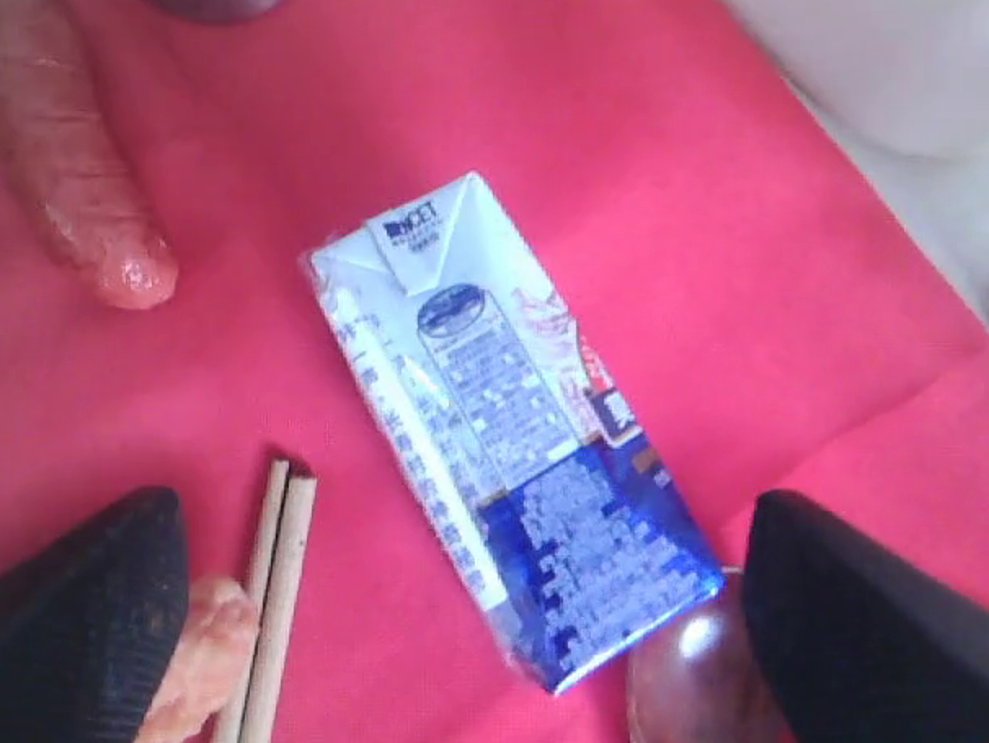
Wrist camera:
Prompt: From the camera's view, does the spoon bowl at 704,688 sit to the right or to the left of the blue-and-white milk carton at 500,422?
Options: left | right
Response: right

Prompt: Where is the blue-and-white milk carton at 500,422 vertically in the frame compared to the spoon bowl at 704,688, up or down?
Options: down | up
Response: up

